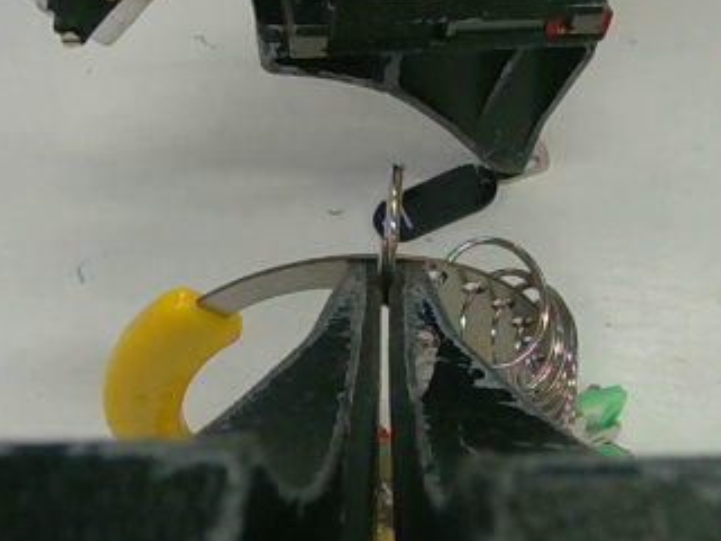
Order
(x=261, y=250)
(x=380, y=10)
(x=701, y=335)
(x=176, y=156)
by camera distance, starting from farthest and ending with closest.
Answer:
(x=176, y=156) → (x=261, y=250) → (x=701, y=335) → (x=380, y=10)

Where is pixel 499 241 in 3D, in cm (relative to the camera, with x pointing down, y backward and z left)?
(-1.1, -31.0, -4.9)

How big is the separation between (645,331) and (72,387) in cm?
19.6

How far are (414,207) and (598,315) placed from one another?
8.0 centimetres

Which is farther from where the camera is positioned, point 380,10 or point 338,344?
point 380,10

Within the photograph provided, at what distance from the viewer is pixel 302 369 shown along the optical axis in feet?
0.326

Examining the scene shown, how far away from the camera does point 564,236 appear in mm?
308

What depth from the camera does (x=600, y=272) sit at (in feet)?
0.971

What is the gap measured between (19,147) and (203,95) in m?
0.087

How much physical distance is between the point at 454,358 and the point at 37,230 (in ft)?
0.989

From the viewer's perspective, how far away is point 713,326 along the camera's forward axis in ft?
0.906

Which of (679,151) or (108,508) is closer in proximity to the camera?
(108,508)

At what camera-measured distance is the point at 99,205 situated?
367mm

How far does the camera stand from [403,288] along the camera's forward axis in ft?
0.426

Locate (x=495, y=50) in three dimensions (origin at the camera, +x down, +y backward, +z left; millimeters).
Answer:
(-68, -265, -42)

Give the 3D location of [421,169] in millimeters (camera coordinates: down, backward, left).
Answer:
(-40, -340, -24)

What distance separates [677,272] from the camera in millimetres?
290

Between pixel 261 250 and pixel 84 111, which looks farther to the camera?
pixel 84 111

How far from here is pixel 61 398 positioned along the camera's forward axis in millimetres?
315

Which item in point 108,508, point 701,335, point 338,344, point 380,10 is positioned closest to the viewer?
point 108,508

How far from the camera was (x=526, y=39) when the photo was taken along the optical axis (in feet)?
0.785

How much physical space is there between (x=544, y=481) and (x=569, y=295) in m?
0.268

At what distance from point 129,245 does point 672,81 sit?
225 millimetres
